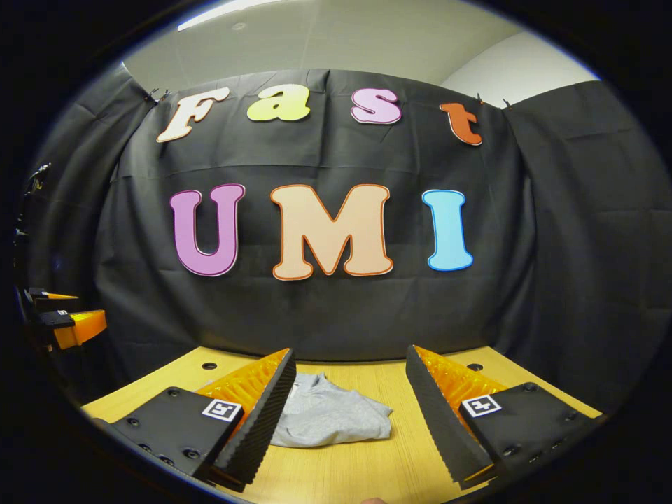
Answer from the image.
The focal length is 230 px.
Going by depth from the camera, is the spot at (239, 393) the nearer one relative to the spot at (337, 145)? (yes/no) Yes.
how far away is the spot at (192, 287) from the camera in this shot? 64.4 cm.
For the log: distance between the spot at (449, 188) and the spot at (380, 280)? 45.8 cm.
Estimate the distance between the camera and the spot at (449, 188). 72.2 cm.
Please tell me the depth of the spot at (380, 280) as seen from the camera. 68.5 cm.
